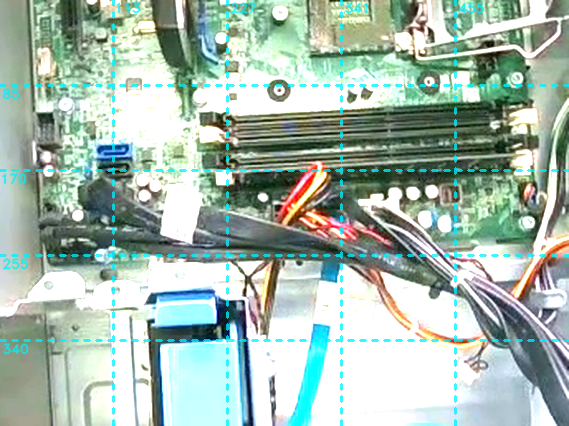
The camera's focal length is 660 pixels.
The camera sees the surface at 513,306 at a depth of 10.2 inches.
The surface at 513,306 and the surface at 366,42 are 6.0 inches apart.
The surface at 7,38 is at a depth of 11.1 inches.
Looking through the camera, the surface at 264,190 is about 12.7 inches away.
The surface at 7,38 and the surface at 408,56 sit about 7.4 inches from each other.
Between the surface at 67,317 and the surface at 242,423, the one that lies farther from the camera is the surface at 67,317.
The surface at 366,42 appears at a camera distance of 13.3 inches.
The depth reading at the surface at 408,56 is 13.4 inches.
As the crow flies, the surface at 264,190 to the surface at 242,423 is 6.3 inches.
